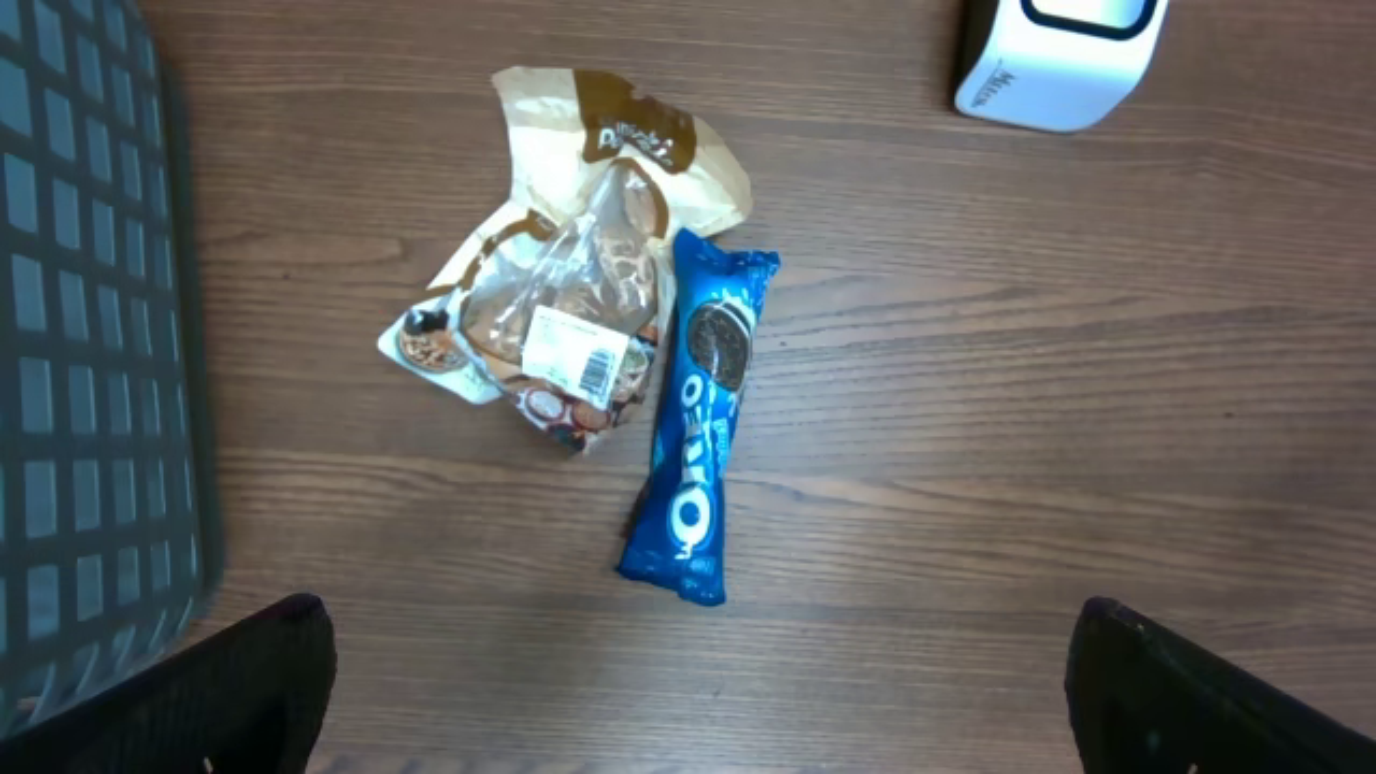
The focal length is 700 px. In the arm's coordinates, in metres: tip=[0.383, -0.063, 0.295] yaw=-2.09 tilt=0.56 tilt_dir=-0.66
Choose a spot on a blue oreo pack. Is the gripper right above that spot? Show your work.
Blue oreo pack: pixel (676, 547)
Spot straight below the gripper: (639, 498)
Error right in the picture ≈ 0.019 m
Error up in the picture ≈ -0.023 m
Picture right, in the arm's axes = (cos(yaw), sin(yaw)) = (cos(-2.09), sin(-2.09)) = (-0.496, -0.868)
Picture up, in the arm's axes = (-sin(yaw), cos(yaw)) = (0.868, -0.496)
Move = error right * picture right + error up * picture up = 0.019 * (-0.496, -0.868) + (-0.023) * (0.868, -0.496) = (-0.029, -0.005) m
Goal = tip + move = (0.383, -0.063) + (-0.029, -0.005) = (0.354, -0.068) m
Length of the move = sqrt((-0.029)^2 + (-0.005)^2) = 0.029 m
Lined up (within 0.02 m)? 0.029 >= 0.02, so no
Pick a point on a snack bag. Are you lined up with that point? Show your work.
Snack bag: pixel (532, 332)
Spot straight below the gripper: (639, 498)
Error right in the picture ≈ -0.056 m
Error up in the picture ≈ 0.084 m
Picture right, in the arm's axes = (cos(yaw), sin(yaw)) = (cos(-2.09), sin(-2.09)) = (-0.496, -0.868)
Picture up, in the arm's axes = (-sin(yaw), cos(yaw)) = (0.868, -0.496)
Move = error right * picture right + error up * picture up = -0.056 * (-0.496, -0.868) + 0.084 * (0.868, -0.496) = (0.101, 0.007) m
Goal = tip + move = (0.383, -0.063) + (0.101, 0.007) = (0.484, -0.056) m
Length of the move = sqrt(0.101^2 + 0.007^2) = 0.101 m
Lined up (within 0.02 m)? 0.101 >= 0.02, so no
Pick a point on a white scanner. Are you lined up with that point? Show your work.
White scanner: pixel (1058, 52)
Spot straight below the gripper: (639, 498)
Error right in the picture ≈ 0.216 m
Error up in the picture ≈ 0.240 m
Picture right, in the arm's axes = (cos(yaw), sin(yaw)) = (cos(-2.09), sin(-2.09)) = (-0.496, -0.868)
Picture up, in the arm's axes = (-sin(yaw), cos(yaw)) = (0.868, -0.496)
Move = error right * picture right + error up * picture up = 0.216 * (-0.496, -0.868) + 0.240 * (0.868, -0.496) = (0.101, -0.307) m
Goal = tip + move = (0.383, -0.063) + (0.101, -0.307) = (0.484, -0.370) m
Length of the move = sqrt(0.101^2 + (-0.307)^2) = 0.323 m
Lined up (within 0.02 m)? 0.323 >= 0.02, so no
